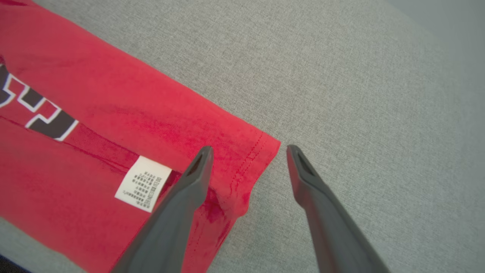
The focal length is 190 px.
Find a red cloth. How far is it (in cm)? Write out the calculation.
Pixel: (144, 116)
Opposite edges: (44, 244), (146, 64)
Size in the image = √((146 − 44)² + (244 − 64)²) = 207 px
True size ≈ 14.4 cm
Distance = focal length × true size ÷ size in the image = 190 × 14.4 ÷ 207 = 13.2 cm
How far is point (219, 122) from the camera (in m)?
0.140
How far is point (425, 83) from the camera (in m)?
0.228
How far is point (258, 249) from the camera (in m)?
0.148
